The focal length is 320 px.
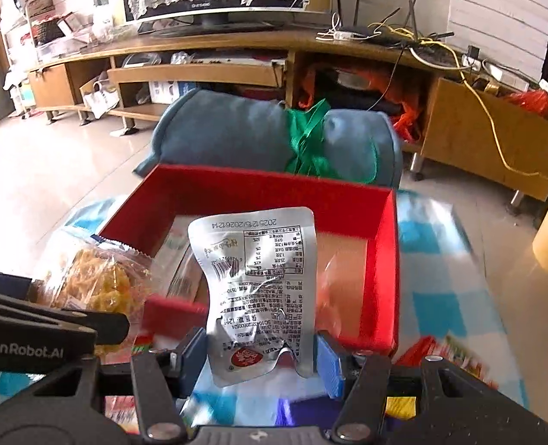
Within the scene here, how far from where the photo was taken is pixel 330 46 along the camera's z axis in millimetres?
768

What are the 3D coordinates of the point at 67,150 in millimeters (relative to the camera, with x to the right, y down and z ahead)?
(-905, -350, 1192)

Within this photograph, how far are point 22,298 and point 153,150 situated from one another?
286 millimetres

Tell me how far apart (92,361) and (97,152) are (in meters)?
1.285

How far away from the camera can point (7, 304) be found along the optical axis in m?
0.093

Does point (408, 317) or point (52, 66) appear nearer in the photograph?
point (408, 317)

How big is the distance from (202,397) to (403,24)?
3.810ft

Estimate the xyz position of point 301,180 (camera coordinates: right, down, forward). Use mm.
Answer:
(29, -45, 344)

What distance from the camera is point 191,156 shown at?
0.406 metres

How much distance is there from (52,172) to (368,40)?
1212 millimetres

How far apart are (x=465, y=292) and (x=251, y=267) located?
0.917 feet

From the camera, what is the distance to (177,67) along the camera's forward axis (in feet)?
2.982

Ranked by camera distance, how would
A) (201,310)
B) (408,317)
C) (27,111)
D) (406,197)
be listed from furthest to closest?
(27,111) > (406,197) > (408,317) > (201,310)

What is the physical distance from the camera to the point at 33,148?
1271mm

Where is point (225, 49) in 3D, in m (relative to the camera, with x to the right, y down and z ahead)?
(-0.145, -0.556, 0.916)

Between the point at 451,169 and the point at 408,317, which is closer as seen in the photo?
the point at 408,317

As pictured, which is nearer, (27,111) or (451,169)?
(451,169)

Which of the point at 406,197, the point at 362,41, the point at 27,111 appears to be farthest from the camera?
the point at 27,111

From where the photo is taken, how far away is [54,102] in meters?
1.311

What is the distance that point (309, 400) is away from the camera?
22.0 cm

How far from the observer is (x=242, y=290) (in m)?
0.136

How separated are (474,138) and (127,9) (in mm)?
1318

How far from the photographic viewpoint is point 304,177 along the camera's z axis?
0.343 meters
